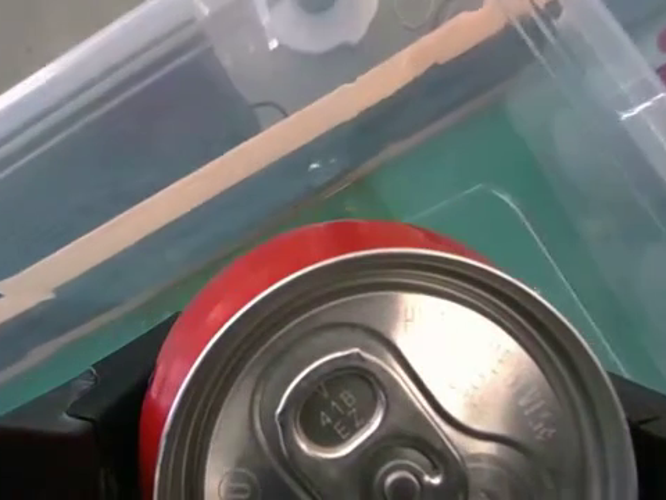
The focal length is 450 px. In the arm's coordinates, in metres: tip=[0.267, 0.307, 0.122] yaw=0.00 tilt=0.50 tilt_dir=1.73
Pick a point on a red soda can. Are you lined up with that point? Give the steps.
Red soda can: pixel (380, 375)
Spot straight below the gripper: (335, 332)
Error right in the image ≈ 0.007 m
Error up in the image ≈ -0.005 m
Image right, in the arm's axes = (cos(yaw), sin(yaw)) = (cos(0.00), sin(0.00)) = (1.000, 0.000)
Image up, in the arm's axes = (-sin(yaw), cos(yaw)) = (0.000, 1.000)
Move = error right × image right + error up × image up = 0.007 × (1.000, 0.000) + (-0.005) × (0.000, 1.000) = (0.007, -0.005) m
New position = tip + move = (0.267, 0.307) + (0.007, -0.005) = (0.274, 0.302) m
Distance to move = √(0.007² + (-0.005)²) = 0.009 m
Lined up (within 0.02 m)? 0.009 < 0.02, so yes
